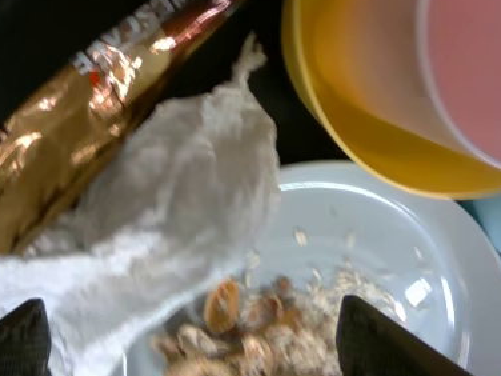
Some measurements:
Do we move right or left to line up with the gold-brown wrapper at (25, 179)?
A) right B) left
B
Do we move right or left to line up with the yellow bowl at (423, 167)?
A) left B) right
B
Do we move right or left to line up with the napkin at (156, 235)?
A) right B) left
B
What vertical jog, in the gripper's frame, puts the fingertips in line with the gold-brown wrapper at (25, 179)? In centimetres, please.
up: 0.2cm
